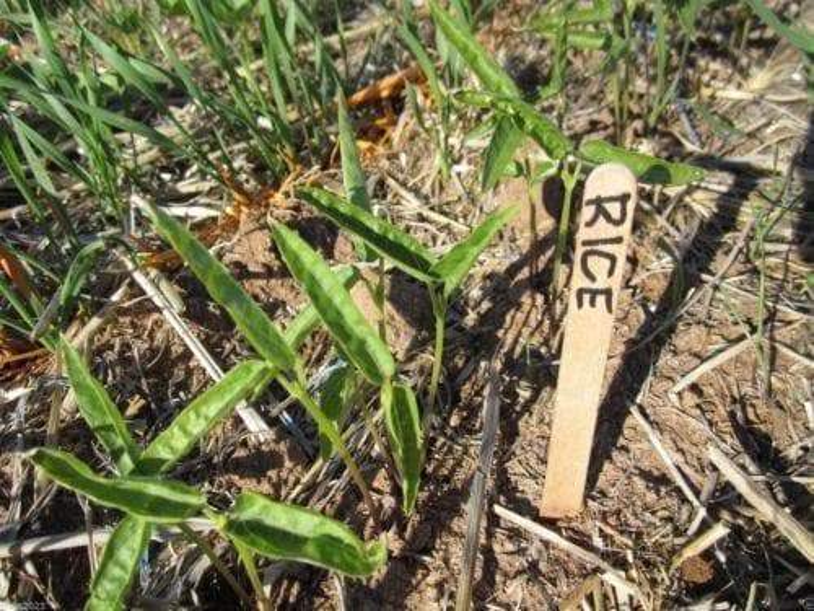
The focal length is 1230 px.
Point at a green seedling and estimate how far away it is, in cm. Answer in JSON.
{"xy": [254, 329], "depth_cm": 29.6}
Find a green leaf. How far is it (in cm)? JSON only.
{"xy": [121, 489], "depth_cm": 28.7}
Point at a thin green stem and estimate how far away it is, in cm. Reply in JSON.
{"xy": [331, 435], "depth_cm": 32.1}
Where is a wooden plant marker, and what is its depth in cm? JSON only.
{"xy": [586, 333], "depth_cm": 31.9}
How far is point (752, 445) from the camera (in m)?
0.374
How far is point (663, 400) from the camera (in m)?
0.386
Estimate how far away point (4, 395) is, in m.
0.398
